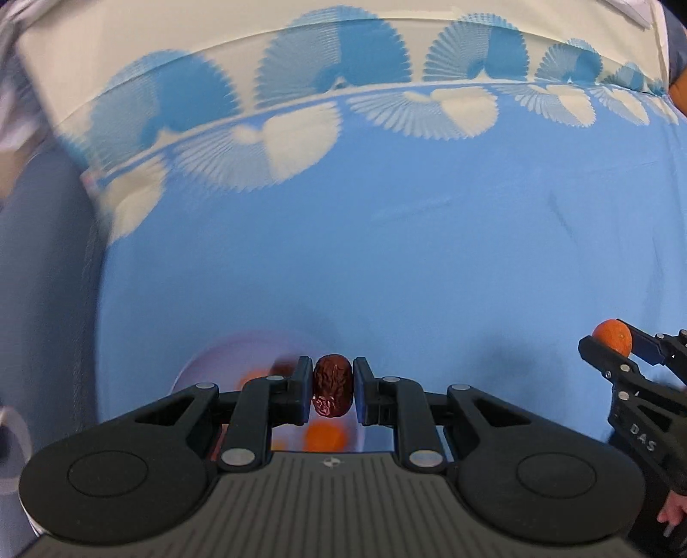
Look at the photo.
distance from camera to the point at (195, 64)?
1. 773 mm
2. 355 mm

2

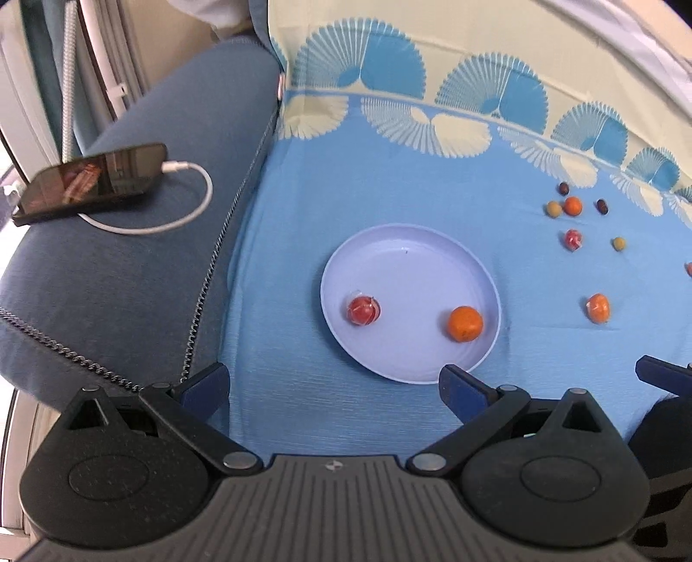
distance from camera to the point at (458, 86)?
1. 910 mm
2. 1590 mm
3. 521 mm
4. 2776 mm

3

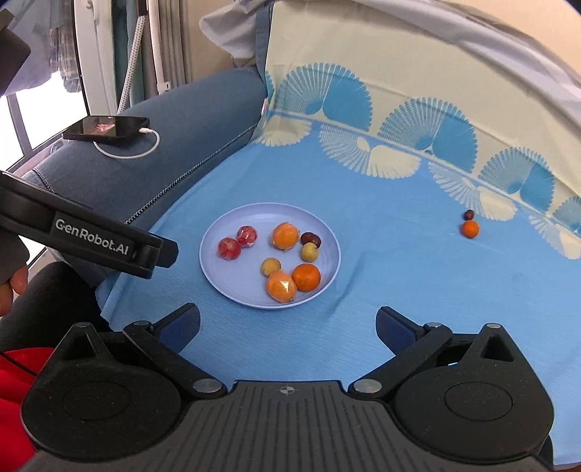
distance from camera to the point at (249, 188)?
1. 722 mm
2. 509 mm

2

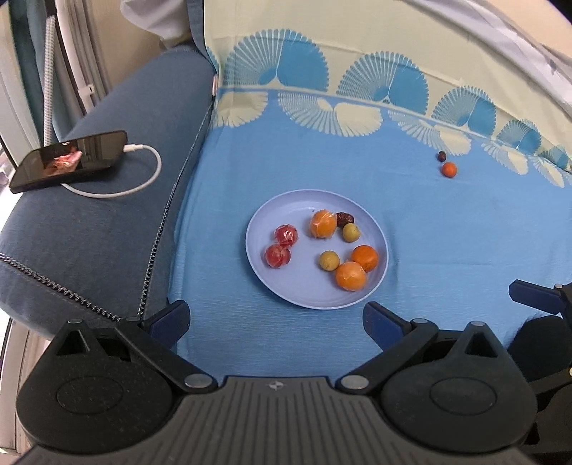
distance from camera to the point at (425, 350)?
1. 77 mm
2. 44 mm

1

